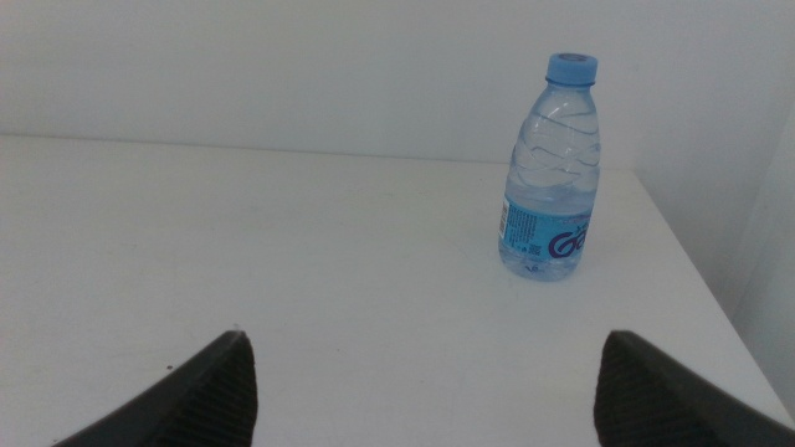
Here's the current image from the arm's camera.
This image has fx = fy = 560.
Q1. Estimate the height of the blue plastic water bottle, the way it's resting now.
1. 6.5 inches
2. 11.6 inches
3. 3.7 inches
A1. 1

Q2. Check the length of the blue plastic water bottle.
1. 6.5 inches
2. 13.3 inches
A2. 1

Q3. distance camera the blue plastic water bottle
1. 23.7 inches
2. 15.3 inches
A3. 2

